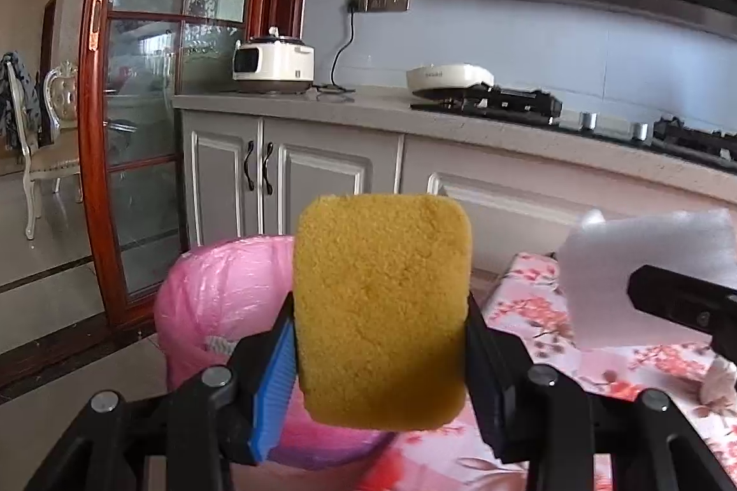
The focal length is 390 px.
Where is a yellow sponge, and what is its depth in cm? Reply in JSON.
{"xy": [380, 264], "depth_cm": 10.2}
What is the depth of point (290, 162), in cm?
89.3
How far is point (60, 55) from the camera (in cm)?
194.3
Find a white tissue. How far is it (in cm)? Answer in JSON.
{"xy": [599, 256], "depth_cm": 14.8}
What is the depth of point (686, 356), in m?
0.34
